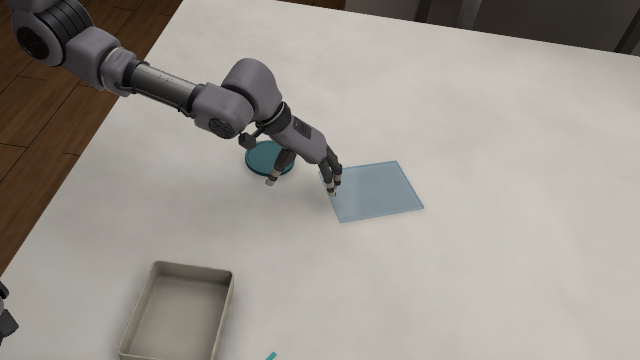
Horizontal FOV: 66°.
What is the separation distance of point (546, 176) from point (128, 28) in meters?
2.357

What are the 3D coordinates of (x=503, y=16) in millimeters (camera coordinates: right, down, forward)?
(1076, -959, 2908)

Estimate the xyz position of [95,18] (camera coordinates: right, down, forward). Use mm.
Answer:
(-1233, -887, 2724)

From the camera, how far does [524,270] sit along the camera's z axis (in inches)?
35.92

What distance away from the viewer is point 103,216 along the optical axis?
88.9 cm

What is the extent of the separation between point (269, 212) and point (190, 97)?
283mm

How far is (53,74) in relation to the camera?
2.331 m

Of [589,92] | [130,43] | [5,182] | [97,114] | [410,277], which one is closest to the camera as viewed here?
[410,277]

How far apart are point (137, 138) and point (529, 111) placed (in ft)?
3.147

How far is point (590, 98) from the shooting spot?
1.360 meters

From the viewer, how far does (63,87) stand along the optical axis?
2.272 metres

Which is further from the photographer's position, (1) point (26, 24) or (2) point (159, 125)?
(2) point (159, 125)

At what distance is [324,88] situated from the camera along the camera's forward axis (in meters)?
1.249

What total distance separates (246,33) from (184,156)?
20.72 inches

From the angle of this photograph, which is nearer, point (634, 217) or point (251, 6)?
point (634, 217)

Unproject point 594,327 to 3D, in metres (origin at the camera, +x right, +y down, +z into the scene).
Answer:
(0.467, 0.251, 0.843)

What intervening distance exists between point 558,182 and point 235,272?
73.4cm

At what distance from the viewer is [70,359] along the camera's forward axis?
0.705 meters

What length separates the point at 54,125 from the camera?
2.088 metres

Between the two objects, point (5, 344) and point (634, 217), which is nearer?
point (5, 344)

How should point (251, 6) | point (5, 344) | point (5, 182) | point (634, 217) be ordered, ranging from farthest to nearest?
point (5, 182) → point (251, 6) → point (634, 217) → point (5, 344)

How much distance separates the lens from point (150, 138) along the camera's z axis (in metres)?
1.046

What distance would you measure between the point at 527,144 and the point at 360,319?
2.136ft
